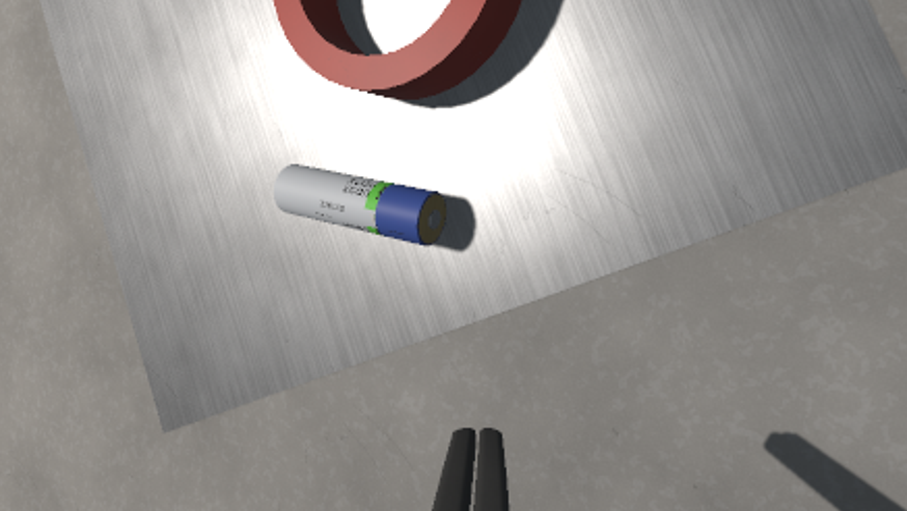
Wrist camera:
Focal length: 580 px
What lateral correction lines the TCP up with the battery, in millimeters? Roughly is fine. Answer in a sentence. Seen from the wrist camera, the battery is offset from the fingertips by 51 millimetres left.
How far forward until the jaws are level with the battery, in millimeters? Roughly is fine. Answer in a sentence. The fingertips would come level with the battery after a forward move of 105 millimetres.
What lateral and vertical jog brings the TCP onto the line toward pixel <156, 117>, in millimeters? Roughly is fine. Answer in a sentence. The end effector points straight at pixel <156, 117> after shifting 176 millimetres left and 17 millimetres up.
From the fingertips, how far forward (along the gripper axis) is pixel <156, 117>, in millimeters? Roughly is fine. Answer in a sentence. In the pointing direction, the distance still to close between the jaws and pixel <156, 117> is 189 millimetres.
